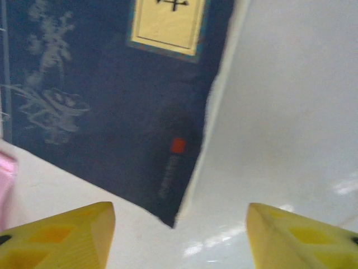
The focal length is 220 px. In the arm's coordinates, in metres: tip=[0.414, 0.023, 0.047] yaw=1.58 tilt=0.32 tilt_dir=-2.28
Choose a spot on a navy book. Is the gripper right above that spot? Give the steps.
Navy book: pixel (112, 112)
Spot straight below the gripper: (194, 180)
Offset right in the image: about -0.044 m
Offset up in the image: about 0.038 m
Image right, in the arm's axes = (cos(yaw), sin(yaw)) = (cos(1.58), sin(1.58)) = (-0.009, 1.000)
Image up, in the arm's axes = (-sin(yaw), cos(yaw)) = (-1.000, -0.009)
Move = offset right * image right + offset up * image up = -0.044 * (-0.009, 1.000) + 0.038 * (-1.000, -0.009) = (-0.038, -0.044) m
Goal = tip + move = (0.414, 0.023) + (-0.038, -0.044) = (0.376, -0.021) m
Distance to move = sqrt((-0.038)^2 + (-0.044)^2) = 0.058 m
Lined up (within 0.02 m)? 0.058 >= 0.02, so no
